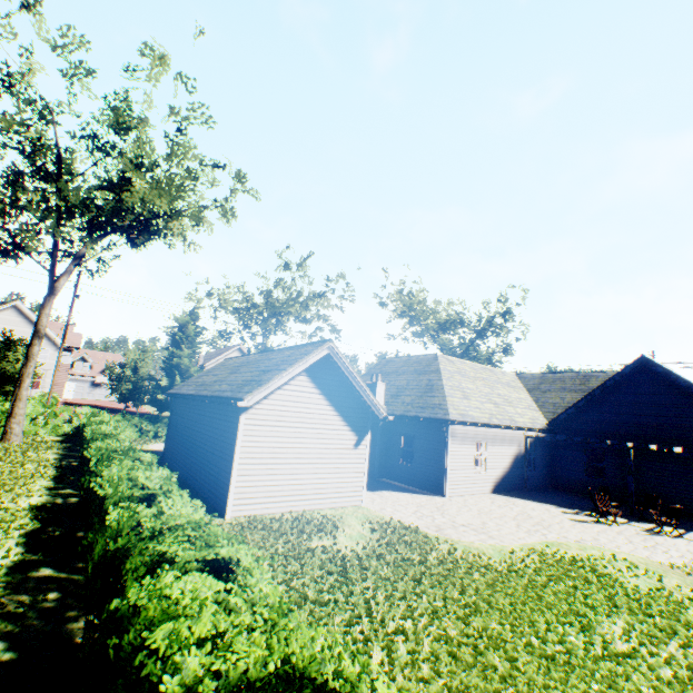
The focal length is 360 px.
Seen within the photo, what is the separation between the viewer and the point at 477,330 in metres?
44.3

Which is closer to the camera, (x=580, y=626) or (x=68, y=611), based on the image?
(x=68, y=611)

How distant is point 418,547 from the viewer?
9512 millimetres

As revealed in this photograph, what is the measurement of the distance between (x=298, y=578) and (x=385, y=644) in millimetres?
2353

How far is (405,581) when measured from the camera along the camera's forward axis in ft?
24.3

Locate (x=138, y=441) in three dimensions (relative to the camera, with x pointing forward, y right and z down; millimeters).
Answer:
(24379, -14270, 6518)

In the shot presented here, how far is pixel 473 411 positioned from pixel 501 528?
7.28 metres

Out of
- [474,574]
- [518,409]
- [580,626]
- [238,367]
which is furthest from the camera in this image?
[518,409]

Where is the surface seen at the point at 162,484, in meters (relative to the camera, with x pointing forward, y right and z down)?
(6.94, -3.58, 2.70)

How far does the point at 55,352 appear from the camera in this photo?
44.8 metres

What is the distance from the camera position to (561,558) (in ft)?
31.5

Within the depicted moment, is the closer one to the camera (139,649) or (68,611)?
(139,649)

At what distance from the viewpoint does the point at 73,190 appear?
16.6 meters

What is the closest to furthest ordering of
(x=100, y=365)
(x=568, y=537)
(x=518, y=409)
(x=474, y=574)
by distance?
(x=474, y=574) < (x=568, y=537) < (x=518, y=409) < (x=100, y=365)

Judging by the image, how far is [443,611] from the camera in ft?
20.9

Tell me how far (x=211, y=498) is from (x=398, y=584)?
692 cm

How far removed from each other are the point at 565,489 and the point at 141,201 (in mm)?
32660

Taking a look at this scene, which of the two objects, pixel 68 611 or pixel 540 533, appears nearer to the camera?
pixel 68 611

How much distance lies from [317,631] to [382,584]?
204 inches

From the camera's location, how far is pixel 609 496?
16219mm

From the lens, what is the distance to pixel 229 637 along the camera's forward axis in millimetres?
2501

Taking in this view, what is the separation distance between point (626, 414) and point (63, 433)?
33779 mm

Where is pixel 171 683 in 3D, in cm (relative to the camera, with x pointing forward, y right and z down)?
(228, -112, 216)
